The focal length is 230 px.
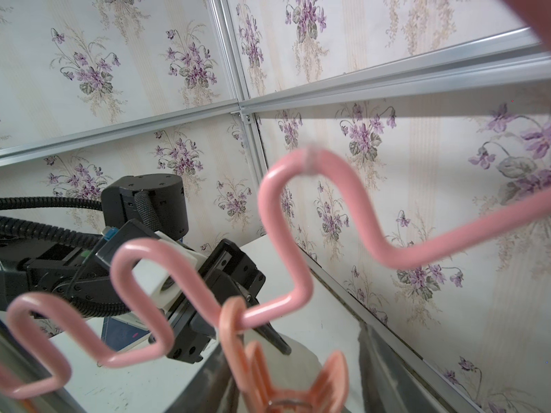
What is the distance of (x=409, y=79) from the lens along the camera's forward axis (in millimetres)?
205

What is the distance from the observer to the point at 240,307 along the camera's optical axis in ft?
0.224

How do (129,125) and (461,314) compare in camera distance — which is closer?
(461,314)

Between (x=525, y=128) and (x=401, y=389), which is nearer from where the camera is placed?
(x=401, y=389)

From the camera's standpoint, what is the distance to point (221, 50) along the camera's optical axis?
0.644 meters

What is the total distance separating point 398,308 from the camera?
38.4cm

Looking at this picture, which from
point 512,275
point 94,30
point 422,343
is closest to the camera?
point 512,275

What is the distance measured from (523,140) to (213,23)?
2.298 ft

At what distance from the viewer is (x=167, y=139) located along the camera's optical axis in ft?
2.175

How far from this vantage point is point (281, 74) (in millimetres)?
498

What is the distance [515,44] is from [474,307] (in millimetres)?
272

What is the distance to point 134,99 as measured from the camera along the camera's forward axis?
0.611 meters

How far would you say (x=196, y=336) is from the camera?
20.3 centimetres

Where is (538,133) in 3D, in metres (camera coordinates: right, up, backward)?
(0.219, 0.057, -0.172)

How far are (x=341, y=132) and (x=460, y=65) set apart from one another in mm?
229

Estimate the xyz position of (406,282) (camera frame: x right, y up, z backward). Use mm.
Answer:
(213, -115, -358)

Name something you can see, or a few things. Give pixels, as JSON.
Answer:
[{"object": "pink hanger", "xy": [500, 222]}]

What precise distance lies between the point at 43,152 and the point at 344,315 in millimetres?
709
